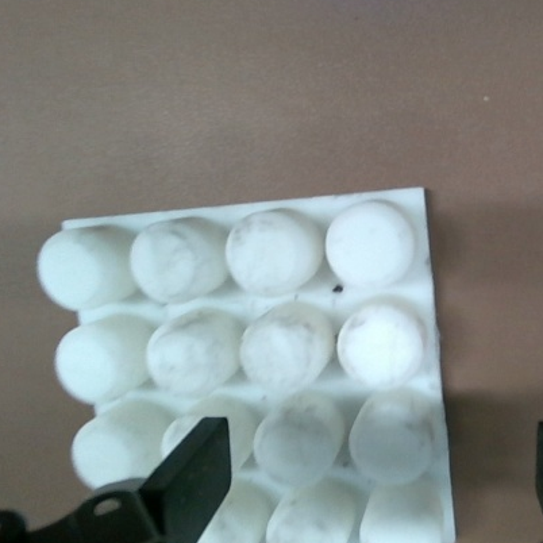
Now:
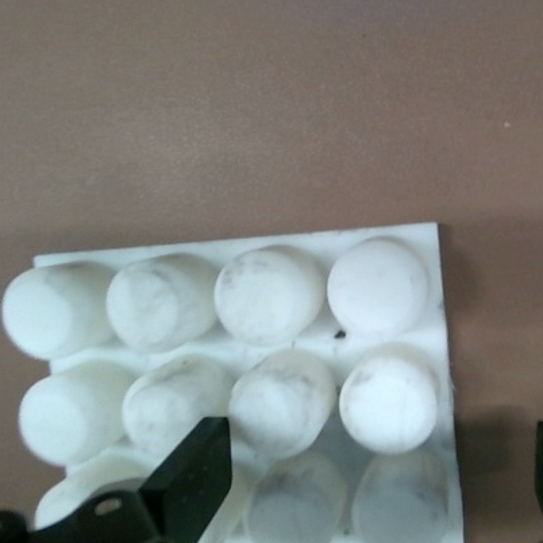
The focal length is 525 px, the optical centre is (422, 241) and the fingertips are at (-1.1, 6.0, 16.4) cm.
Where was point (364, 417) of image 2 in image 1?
[359, 357]
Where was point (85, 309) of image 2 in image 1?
[111, 266]
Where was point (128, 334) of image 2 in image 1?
[150, 287]
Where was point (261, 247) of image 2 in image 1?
[266, 210]
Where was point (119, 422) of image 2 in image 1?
[144, 365]
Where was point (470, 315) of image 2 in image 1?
[454, 271]
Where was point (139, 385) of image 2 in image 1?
[161, 332]
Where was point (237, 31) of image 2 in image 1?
[241, 15]
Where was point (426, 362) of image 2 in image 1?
[414, 311]
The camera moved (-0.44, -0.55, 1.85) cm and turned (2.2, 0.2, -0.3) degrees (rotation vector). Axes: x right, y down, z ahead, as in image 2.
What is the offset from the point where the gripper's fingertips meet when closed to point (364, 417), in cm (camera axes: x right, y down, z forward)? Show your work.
Same point in image 1: (359, 357)
Lens distortion: small
With the camera's turn undone = (359, 357) rotated by (-2.2, -0.2, 0.3) degrees = (356, 378)
Disparity in y = 378 - 417 = -39 px
Pixels from centre = 378 - 241 = 137 px
Depth = (focal length · move down - pixels from centre · move ahead) / disparity = (525 · (-0.55) - 137 · 1.85) / (-39) = (-288.75 - 253.45) / (-39) = -542.2 / (-39) = 13.9 cm
Right of the camera = (x - centre x) · depth / focal length = (364 - 422) · 13.9 / 525 = -1.5 cm
Down from the camera = (y - centre y) · depth / focal length = (417 - 241) · 13.9 / 525 = 4.7 cm
Offset = (right, down, depth) - fingertips = (-1.5, 4.7, 13.9) - (-1.1, 6.0, 16.4) = (-0.4, -1.3, -2.5) cm
Between the fingers? maybe
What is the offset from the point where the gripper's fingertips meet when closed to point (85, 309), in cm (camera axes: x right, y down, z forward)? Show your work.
Same point in image 1: (111, 266)
Lens distortion: small
With the camera's turn undone = (111, 266) rotated by (-2.2, -0.2, 0.3) degrees = (108, 285)
Disparity in y = 285 - 309 = -24 px
Pixels from centre = 285 - 241 = 44 px
Depth = (focal length · move down - pixels from centre · move ahead) / disparity = (525 · (-0.55) - 44 · 1.85) / (-24) = (-288.75 - 81.4) / (-24) = -370.15 / (-24) = 15.4 cm
Right of the camera = (x - centre x) · depth / focal length = (85 - 422) · 15.4 / 525 = -9.9 cm
Down from the camera = (y - centre y) · depth / focal length = (309 - 241) · 15.4 / 525 = 2.0 cm
Offset = (right, down, depth) - fingertips = (-9.9, 2.0, 15.4) - (-1.1, 6.0, 16.4) = (-8.8, -4.0, -1.0) cm
Between the fingers? no
